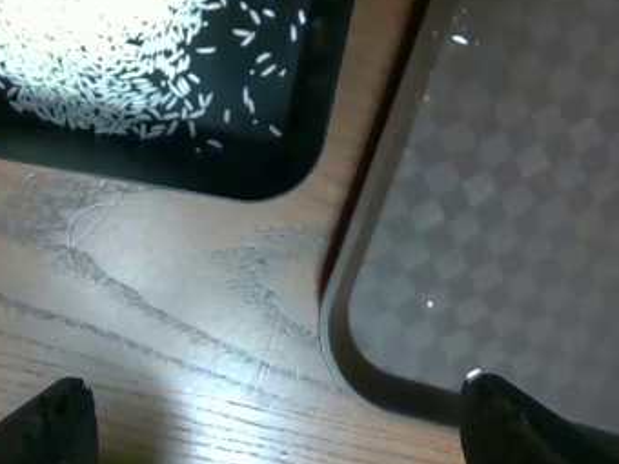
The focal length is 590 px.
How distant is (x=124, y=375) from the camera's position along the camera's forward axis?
0.865ft

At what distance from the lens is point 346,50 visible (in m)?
0.235

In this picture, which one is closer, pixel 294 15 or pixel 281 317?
pixel 294 15

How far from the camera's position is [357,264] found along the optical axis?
258 mm

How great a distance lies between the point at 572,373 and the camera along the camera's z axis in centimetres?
28.8

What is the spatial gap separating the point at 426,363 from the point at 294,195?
0.099 meters

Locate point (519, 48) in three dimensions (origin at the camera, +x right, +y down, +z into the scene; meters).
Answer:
(0.085, -0.075, 0.242)

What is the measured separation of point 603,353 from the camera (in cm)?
28.7

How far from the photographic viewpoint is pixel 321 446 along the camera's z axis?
0.943ft

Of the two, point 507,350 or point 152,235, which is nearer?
point 152,235

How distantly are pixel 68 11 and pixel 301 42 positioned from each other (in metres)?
0.090

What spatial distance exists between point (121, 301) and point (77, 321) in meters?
0.021

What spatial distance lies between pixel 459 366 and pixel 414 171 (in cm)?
9.5

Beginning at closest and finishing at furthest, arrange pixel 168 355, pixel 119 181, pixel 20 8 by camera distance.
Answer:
pixel 20 8
pixel 119 181
pixel 168 355

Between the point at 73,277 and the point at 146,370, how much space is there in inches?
2.09

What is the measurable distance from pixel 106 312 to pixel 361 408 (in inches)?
4.95

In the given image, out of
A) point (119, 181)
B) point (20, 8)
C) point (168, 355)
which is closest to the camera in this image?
point (20, 8)

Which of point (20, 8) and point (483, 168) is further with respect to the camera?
point (483, 168)

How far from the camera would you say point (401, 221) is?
25.6cm

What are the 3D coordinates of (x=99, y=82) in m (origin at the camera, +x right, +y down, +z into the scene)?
(-0.082, -0.058, 0.223)

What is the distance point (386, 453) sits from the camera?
11.55 inches

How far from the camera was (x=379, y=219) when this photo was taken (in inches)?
10.00

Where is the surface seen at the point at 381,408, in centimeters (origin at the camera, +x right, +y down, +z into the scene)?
(3.1, 7.8, 27.0)
